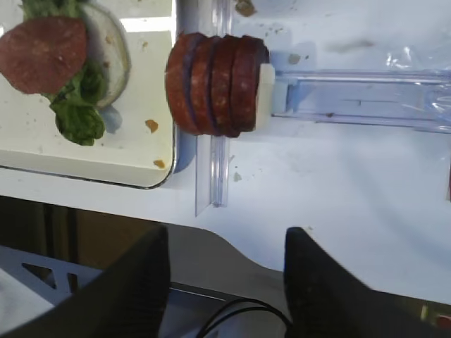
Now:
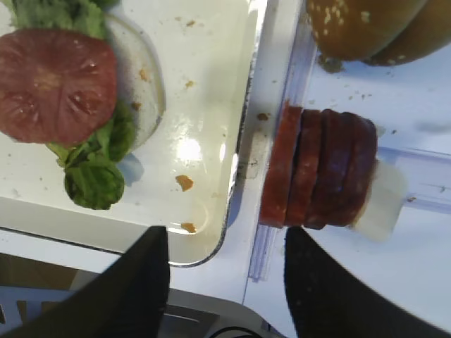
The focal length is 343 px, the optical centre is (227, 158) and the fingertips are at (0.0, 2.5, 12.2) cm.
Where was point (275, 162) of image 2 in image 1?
[170, 68]
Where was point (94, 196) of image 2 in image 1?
[77, 131]
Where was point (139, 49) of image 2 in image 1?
[104, 22]
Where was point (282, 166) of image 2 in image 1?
[174, 70]
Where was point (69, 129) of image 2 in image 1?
[55, 80]
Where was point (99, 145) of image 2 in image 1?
[73, 87]
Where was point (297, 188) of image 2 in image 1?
[193, 89]
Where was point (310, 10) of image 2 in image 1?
out of view
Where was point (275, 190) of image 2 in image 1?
[173, 89]
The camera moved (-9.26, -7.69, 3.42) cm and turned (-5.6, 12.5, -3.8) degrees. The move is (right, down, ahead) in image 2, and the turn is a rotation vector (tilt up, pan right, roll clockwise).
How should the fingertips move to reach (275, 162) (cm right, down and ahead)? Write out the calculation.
In image 1: (170, 68)
Lens distortion: small
Corrected for the turn = (170, 68) rotated by (5.6, -12.5, 3.8) degrees = (94, 17)
Parallax in x = 94 − 275 = -181 px
Pixels from centre = 94 − 227 = -133 px
Depth = (focal length × move right − pixels from centre × move ahead) ÷ parallax = (343 × (-9.26) − (-133) × 3.42) ÷ (-181) = (-3176.18 − (-454.86)) ÷ (-181) = -2721.32 ÷ (-181) = 15.0 cm
Right of the camera = (x − centre x) × depth ÷ focal length = (275 − 227) × 15.0 ÷ 343 = 2.1 cm
Down from the camera = (y − centre y) × depth ÷ focal length = (162 − 158) × 15.0 ÷ 343 = 0.2 cm
Offset = (right, down, depth) − fingertips = (2.1, 0.2, 15.0) − (0.0, 2.5, 12.2) = (2.1, -2.3, 2.8) cm
Between the fingers? no
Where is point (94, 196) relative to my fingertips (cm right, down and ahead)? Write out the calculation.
In image 1: (77, 131)
Lens distortion: small
Corrected for the turn = (77, 131) rotated by (5.6, -12.5, 3.8) degrees = (-23, 77)
Parallax in y = 77 − 196 = -119 px
Pixels from centre = 77 − 158 = -81 px
Depth = (focal length × move down − pixels from centre × move ahead) ÷ parallax = (343 × (-7.69) − (-81) × 3.42) ÷ (-119) = (-2637.67 − (-277.02)) ÷ (-119) = -2360.65 ÷ (-119) = 19.8 cm
Right of the camera = (x − centre x) × depth ÷ focal length = (94 − 227) × 19.8 ÷ 343 = -7.7 cm
Down from the camera = (y − centre y) × depth ÷ focal length = (196 − 158) × 19.8 ÷ 343 = 2.2 cm
Offset = (right, down, depth) − fingertips = (-7.7, 2.2, 19.8) − (0.0, 2.5, 12.2) = (-7.7, -0.3, 7.6) cm
Between the fingers? no
